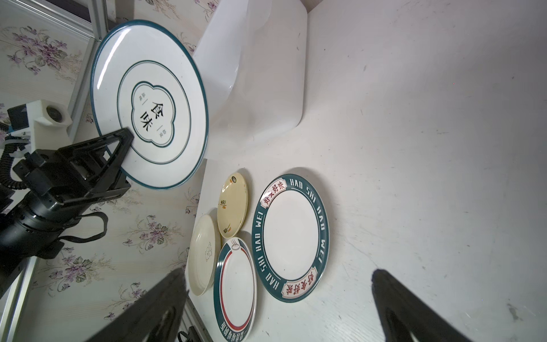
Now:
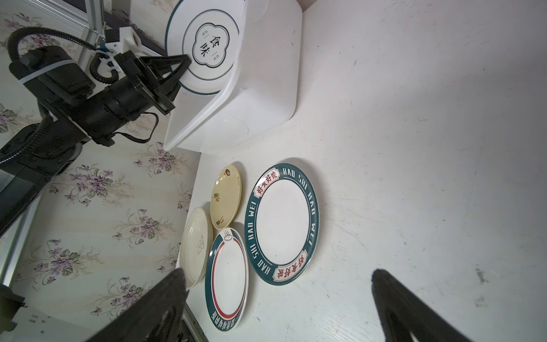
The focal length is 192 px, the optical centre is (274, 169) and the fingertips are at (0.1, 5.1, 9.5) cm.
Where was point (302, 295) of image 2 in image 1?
[312, 314]
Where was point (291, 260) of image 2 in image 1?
[300, 276]
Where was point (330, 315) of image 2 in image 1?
[342, 338]
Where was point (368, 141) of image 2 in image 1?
[381, 154]
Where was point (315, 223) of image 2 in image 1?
[325, 239]
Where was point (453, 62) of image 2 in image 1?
[475, 68]
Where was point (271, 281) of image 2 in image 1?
[279, 297]
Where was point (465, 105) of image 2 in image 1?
[490, 117]
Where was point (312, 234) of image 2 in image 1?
[322, 251]
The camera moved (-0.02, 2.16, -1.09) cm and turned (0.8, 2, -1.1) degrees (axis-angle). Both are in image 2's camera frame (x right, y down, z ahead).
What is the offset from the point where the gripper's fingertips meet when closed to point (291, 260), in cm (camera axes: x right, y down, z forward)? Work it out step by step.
Match in image 1: (300, 276)
Lens distortion: small, but non-square pixels can throw off triangulation
Depth by eye ≈ 29.1 cm
Right of the camera ≈ 2.5 cm
Down from the camera ≈ 12.8 cm
Offset = (right, down, depth) - fingertips = (2.5, 12.8, 29.1) - (0.1, 5.1, 9.5) = (2.4, 7.7, 19.6) cm
Between the fingers? no
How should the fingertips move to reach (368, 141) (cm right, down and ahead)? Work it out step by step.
Match in image 1: (381, 154)
Lens distortion: small, but non-square pixels can throw off triangulation
Depth by eye ≈ 24.8 cm
Right of the camera ≈ 12.1 cm
Down from the camera ≈ -3.4 cm
Offset = (right, down, depth) - fingertips = (12.1, -3.4, 24.8) - (0.1, 5.1, 9.5) = (12.0, -8.5, 15.3) cm
Between the fingers? no
